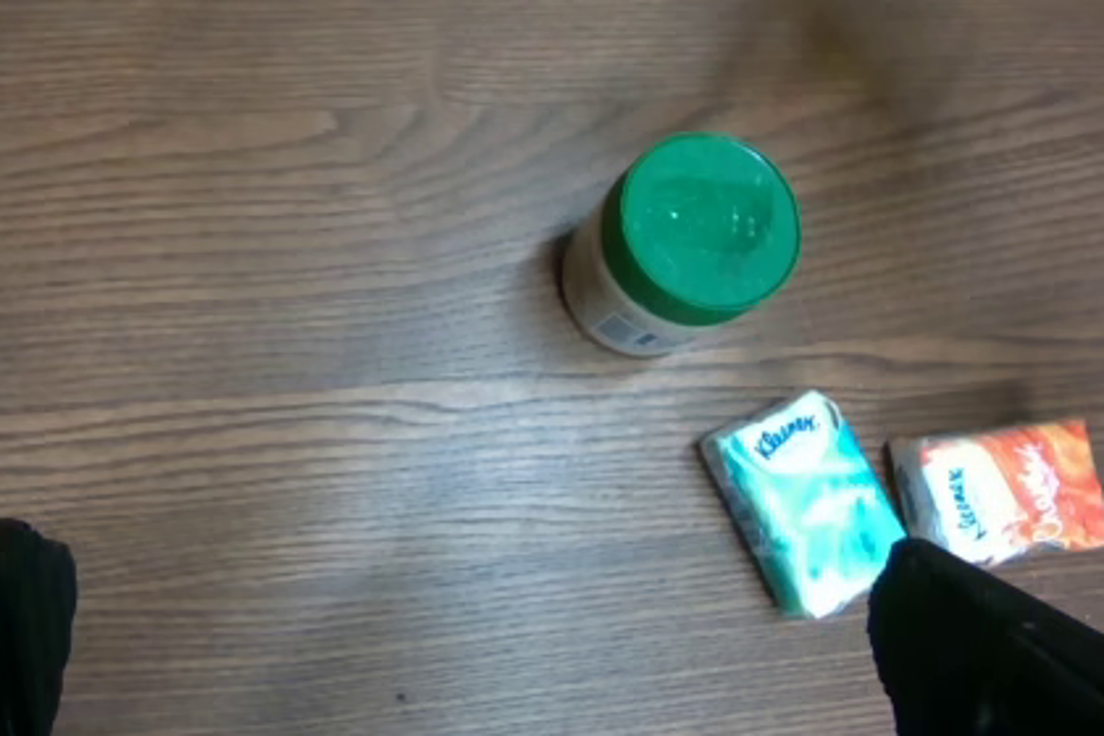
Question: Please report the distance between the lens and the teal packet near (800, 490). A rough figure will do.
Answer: 33 cm.

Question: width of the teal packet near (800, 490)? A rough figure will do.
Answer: 6 cm.

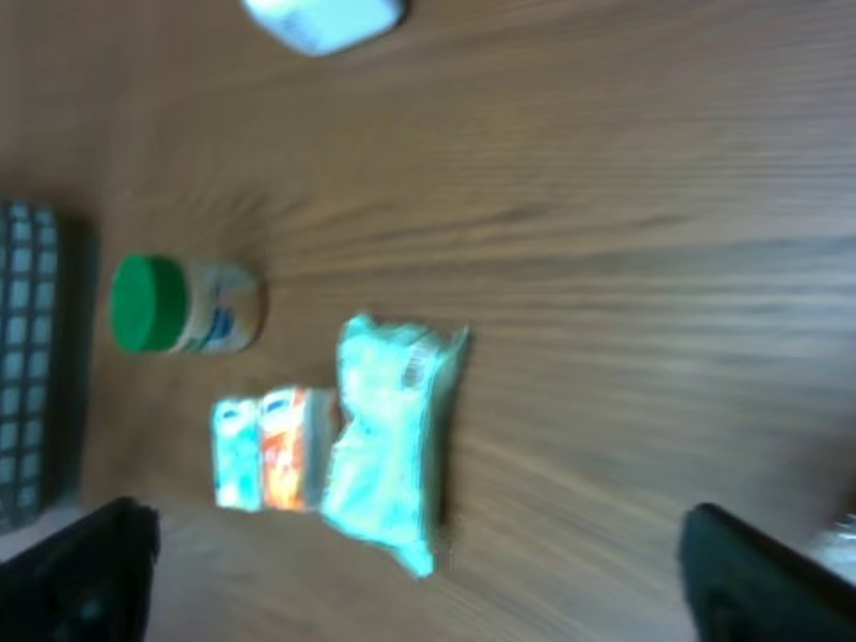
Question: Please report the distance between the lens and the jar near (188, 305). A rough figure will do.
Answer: 38 cm.

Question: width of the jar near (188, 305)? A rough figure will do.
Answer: 6 cm.

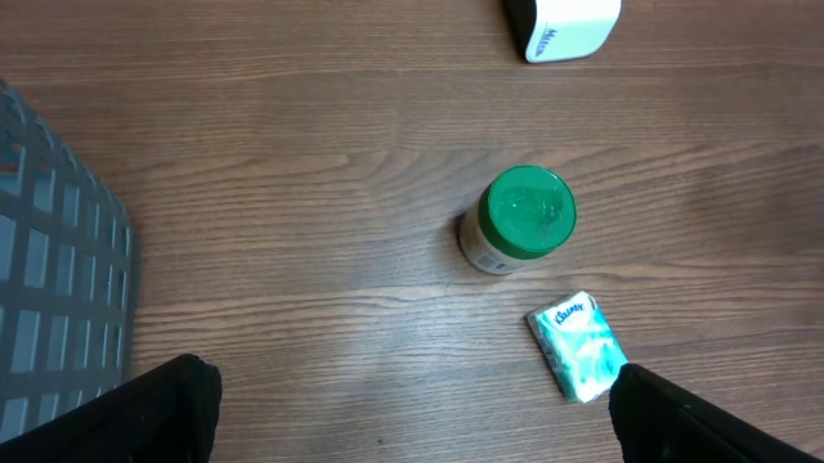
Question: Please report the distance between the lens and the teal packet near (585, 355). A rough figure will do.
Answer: 32 cm.

